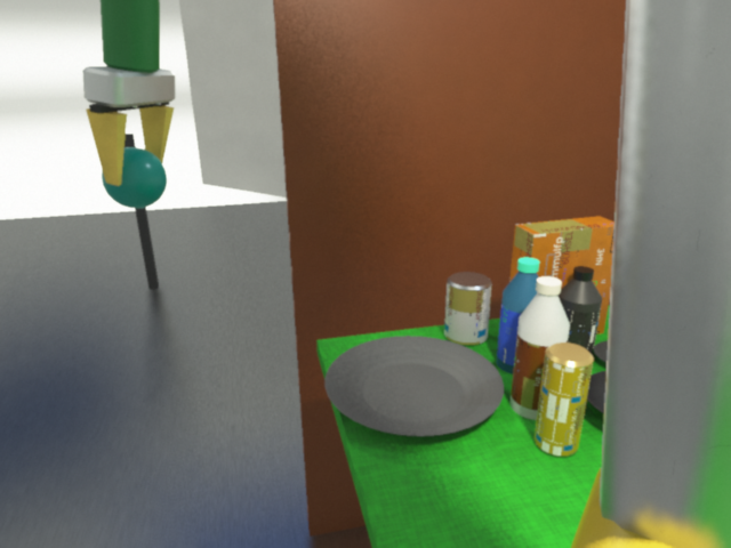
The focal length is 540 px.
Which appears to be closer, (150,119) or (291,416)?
(150,119)

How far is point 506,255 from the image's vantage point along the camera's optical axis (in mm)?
1359

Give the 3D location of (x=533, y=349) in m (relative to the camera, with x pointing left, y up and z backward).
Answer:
(-0.217, -0.098, -0.691)

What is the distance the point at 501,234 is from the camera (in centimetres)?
133.5

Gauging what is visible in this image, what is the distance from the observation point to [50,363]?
96.86 inches

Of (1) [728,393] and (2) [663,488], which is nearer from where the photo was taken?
(1) [728,393]

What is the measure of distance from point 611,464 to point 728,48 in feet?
0.707

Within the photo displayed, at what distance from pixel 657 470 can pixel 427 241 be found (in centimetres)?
104.1

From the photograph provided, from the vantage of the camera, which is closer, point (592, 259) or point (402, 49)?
point (592, 259)

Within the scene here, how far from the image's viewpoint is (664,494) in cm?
27.2

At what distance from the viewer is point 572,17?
1.177m

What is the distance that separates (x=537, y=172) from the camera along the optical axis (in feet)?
4.248

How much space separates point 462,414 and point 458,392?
0.061m

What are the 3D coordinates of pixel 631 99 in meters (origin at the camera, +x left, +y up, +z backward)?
(-0.119, 0.078, -0.241)

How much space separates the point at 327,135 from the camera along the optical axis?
1152mm

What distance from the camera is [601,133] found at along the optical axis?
50.95 inches

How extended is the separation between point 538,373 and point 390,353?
0.825 feet

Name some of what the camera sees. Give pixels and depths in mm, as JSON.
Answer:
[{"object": "ball", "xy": [138, 179], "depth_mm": 480}, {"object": "plate", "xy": [414, 386], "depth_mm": 796}, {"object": "bottle", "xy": [533, 341], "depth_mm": 688}, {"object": "can", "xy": [562, 399], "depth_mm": 625}]
